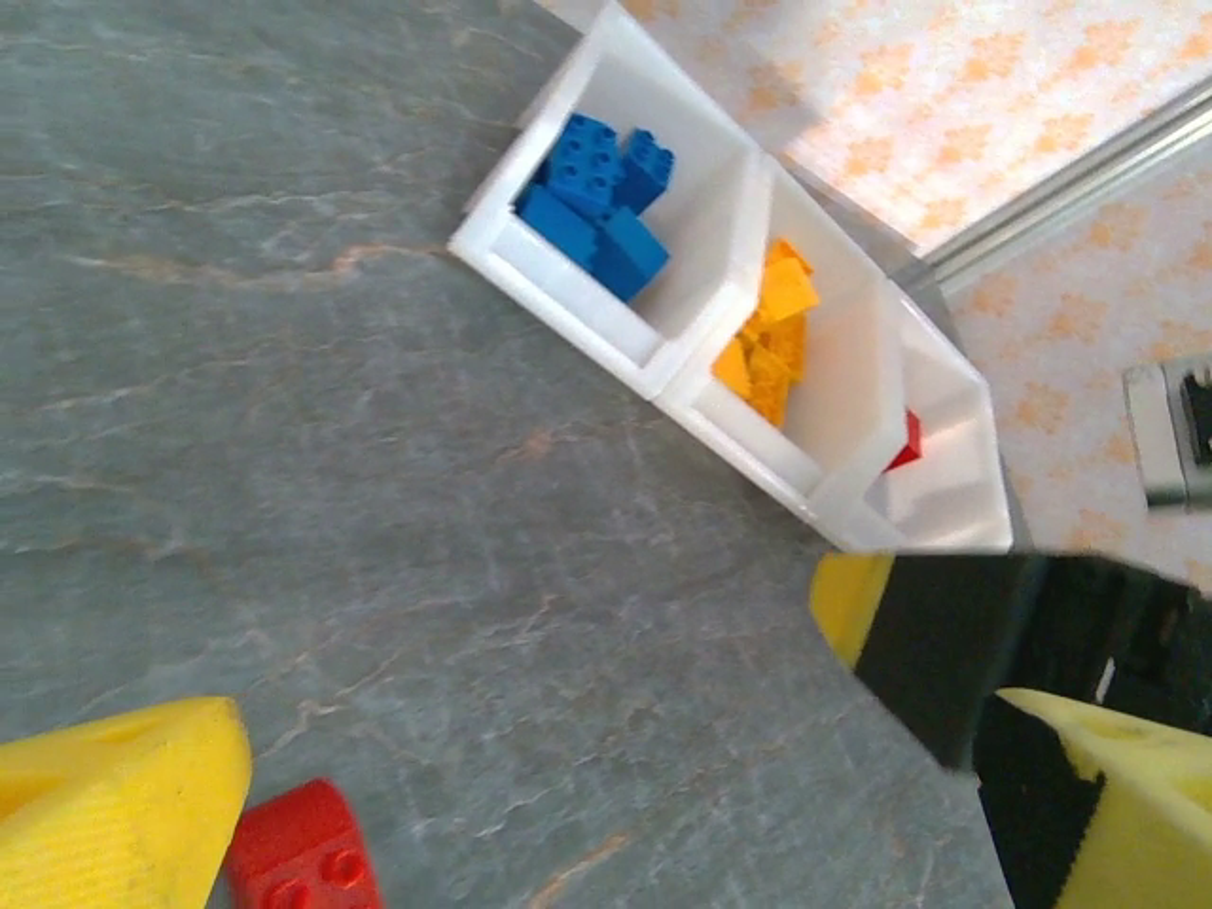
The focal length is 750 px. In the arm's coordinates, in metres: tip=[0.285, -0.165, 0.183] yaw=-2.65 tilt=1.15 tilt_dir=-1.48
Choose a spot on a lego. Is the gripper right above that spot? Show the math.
Lego: at (296, 853)
Where the gripper would land: (212, 827)
Error right in the picture ≈ 0.018 m
Error up in the picture ≈ -0.006 m
Picture right, in the arm's axes = (cos(yaw), sin(yaw)) = (cos(-2.65), sin(-2.65)) = (-0.882, -0.472)
Picture up, in the arm's axes = (-sin(yaw), cos(yaw)) = (0.472, -0.882)
Move = error right × picture right + error up × picture up = 0.018 × (-0.882, -0.472) + (-0.006) × (0.472, -0.882) = (-0.019, -0.003) m
New position = tip + move = (0.285, -0.165) + (-0.019, -0.003) = (0.266, -0.168) m
Length of the move = √((-0.019)² + (-0.003)²) = 0.019 m
Lined up (within 0.02 m)? 0.019 < 0.02, so yes
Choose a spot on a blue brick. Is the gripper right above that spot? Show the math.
Blue brick: at (629, 260)
Where the gripper would land: (212, 827)
Error right in the picture ≈ 0.128 m
Error up in the picture ≈ 0.273 m
Picture right, in the arm's axes = (cos(yaw), sin(yaw)) = (cos(-2.65), sin(-2.65)) = (-0.882, -0.472)
Picture up, in the arm's axes = (-sin(yaw), cos(yaw)) = (0.472, -0.882)
Move = error right × picture right + error up × picture up = 0.128 × (-0.882, -0.472) + 0.273 × (0.472, -0.882) = (0.016, -0.301) m
New position = tip + move = (0.285, -0.165) + (0.016, -0.301) = (0.301, -0.466) m
Length of the move = √(0.016² + (-0.301)²) = 0.301 m
Lined up (within 0.02 m)? 0.301 ≥ 0.02, so no
